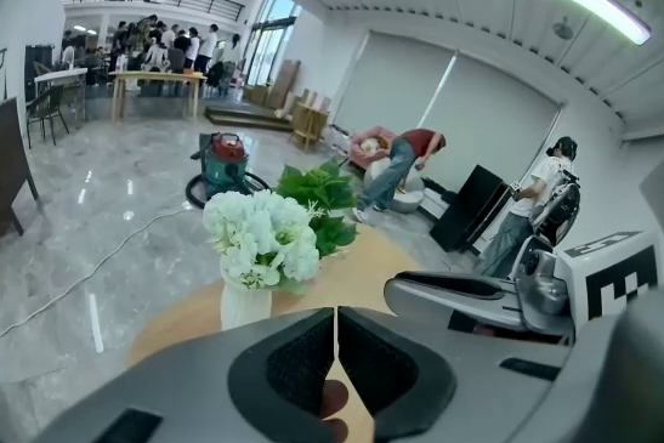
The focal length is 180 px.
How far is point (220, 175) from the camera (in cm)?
117.8
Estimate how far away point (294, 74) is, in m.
3.58
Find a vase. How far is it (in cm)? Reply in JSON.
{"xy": [244, 305], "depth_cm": 22.6}
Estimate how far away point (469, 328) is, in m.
0.09
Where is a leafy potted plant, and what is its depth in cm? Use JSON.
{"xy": [319, 188], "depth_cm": 34.8}
